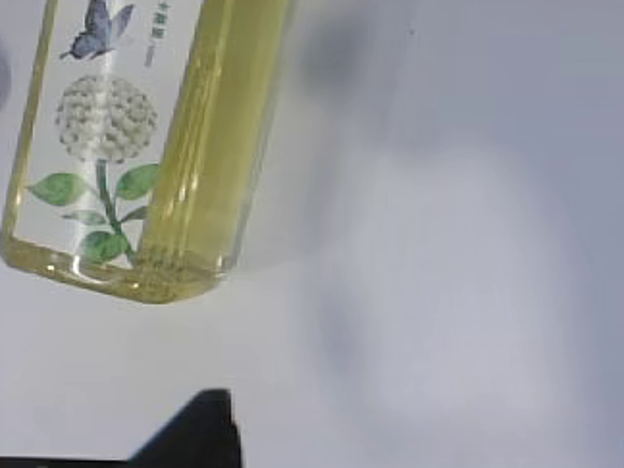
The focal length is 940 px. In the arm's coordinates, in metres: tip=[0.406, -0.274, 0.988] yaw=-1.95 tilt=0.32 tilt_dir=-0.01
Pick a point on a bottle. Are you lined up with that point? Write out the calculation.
Bottle: pixel (168, 58)
Going straight down, the gripper lands at: (488, 215)
Gap right in the image ≈ -0.088 m
Gap up in the image ≈ 0.050 m
Image right, in the arm's axes = (cos(yaw), sin(yaw)) = (cos(-1.95), sin(-1.95)) = (-0.370, -0.929)
Image up, in the arm's axes = (-sin(yaw), cos(yaw)) = (0.929, -0.370)
Move = gap right * image right + gap up * image up = -0.088 * (-0.370, -0.929) + 0.050 * (0.929, -0.370) = (0.079, 0.063) m
Target = tip + move = (0.406, -0.274) + (0.079, 0.063) = (0.485, -0.211) m
Length of the move = sqrt(0.079^2 + 0.063^2) = 0.101 m
Lined up (within 0.02 m)? 0.101 >= 0.02, so no
